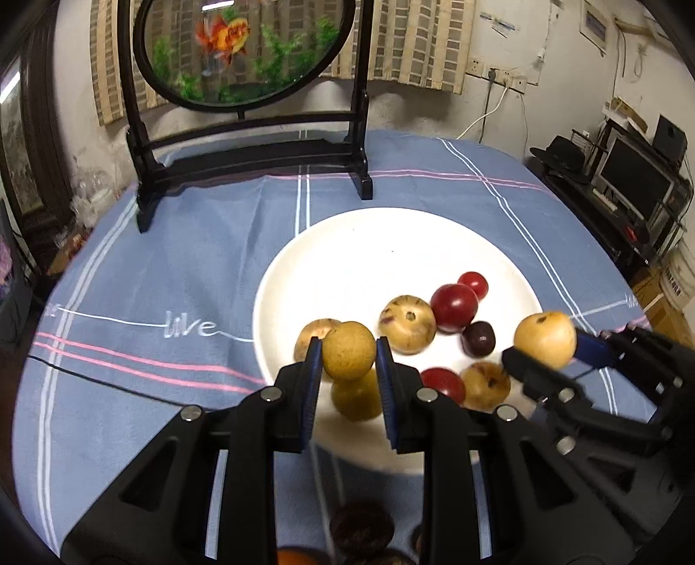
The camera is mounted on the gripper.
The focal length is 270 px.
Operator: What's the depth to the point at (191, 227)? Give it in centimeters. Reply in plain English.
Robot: Seen from the camera, the point at (191, 227) lies at a depth of 30.1 cm.
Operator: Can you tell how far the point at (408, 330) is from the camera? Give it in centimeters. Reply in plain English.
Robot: In this image, the depth of the point at (408, 330) is roughly 18.9 cm.
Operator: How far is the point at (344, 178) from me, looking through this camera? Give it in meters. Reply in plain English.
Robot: The estimated depth of the point at (344, 178) from the camera is 0.407 m.
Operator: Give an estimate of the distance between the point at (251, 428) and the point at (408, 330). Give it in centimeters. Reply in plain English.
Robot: The real-world distance between the point at (251, 428) and the point at (408, 330) is approximately 14.8 cm.
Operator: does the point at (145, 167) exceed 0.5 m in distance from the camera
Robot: No.
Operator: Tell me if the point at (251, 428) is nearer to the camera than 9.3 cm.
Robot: Yes.
